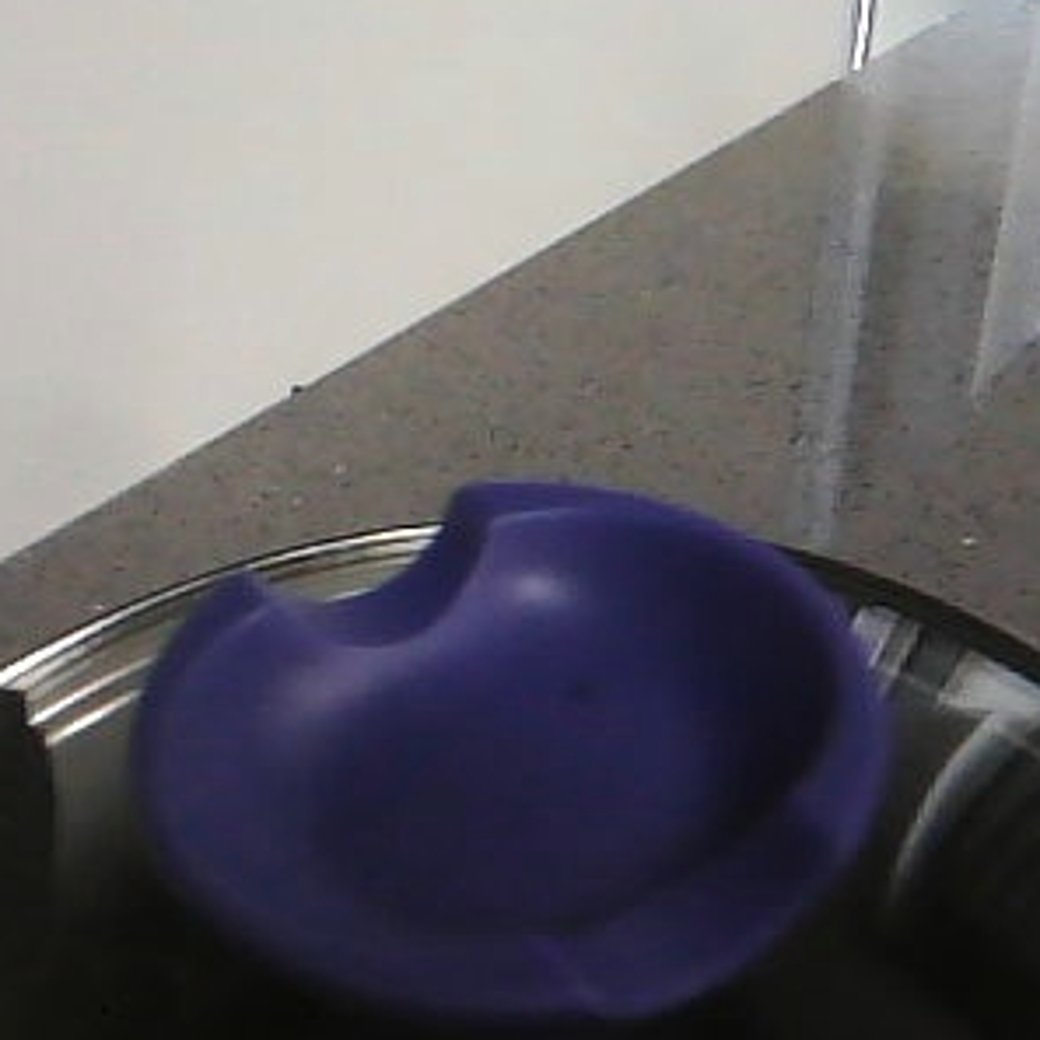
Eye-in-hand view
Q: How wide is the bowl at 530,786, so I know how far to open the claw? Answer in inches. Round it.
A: 3 inches
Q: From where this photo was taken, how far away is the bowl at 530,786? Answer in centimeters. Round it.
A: 20 centimeters
